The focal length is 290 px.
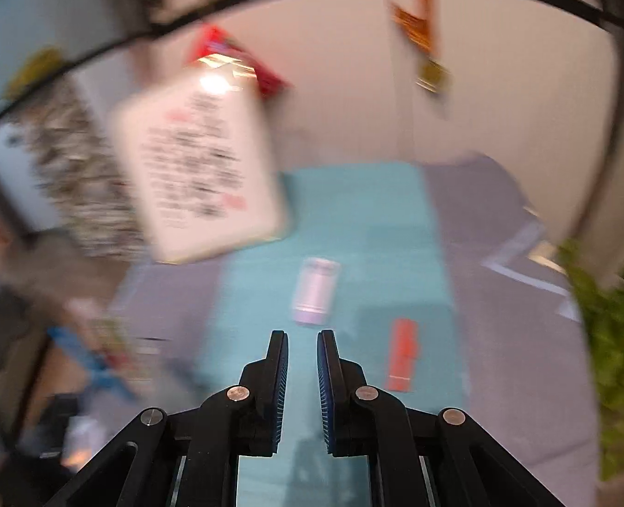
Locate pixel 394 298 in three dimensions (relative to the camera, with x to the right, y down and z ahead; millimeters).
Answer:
(82, 44, 273)

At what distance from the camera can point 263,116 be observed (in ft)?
1.906

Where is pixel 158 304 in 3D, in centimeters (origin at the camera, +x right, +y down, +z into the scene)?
(-20.0, 6.5, 32.9)

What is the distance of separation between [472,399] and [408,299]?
0.118 m

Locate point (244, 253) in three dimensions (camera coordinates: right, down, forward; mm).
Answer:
(-86, -1, 358)

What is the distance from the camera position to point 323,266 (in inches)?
11.80

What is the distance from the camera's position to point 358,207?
37.2cm

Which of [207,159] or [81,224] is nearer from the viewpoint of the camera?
[207,159]

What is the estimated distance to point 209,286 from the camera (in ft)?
1.091

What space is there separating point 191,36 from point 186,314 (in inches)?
22.19

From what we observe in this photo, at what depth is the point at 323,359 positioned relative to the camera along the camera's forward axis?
99 mm

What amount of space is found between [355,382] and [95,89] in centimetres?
83.0

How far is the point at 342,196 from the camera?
15.60 inches

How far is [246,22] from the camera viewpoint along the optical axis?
41.4 cm

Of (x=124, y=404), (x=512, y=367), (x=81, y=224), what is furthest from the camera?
(x=81, y=224)

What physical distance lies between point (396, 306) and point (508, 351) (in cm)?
12.3

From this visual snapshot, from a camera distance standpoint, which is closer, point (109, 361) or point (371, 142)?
point (109, 361)

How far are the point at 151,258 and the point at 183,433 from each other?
0.398 meters

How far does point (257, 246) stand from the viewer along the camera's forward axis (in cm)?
36.2

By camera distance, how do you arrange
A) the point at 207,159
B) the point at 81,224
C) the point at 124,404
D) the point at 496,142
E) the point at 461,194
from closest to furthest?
the point at 124,404, the point at 207,159, the point at 461,194, the point at 496,142, the point at 81,224

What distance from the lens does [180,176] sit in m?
0.329

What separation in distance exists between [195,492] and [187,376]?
0.826 feet
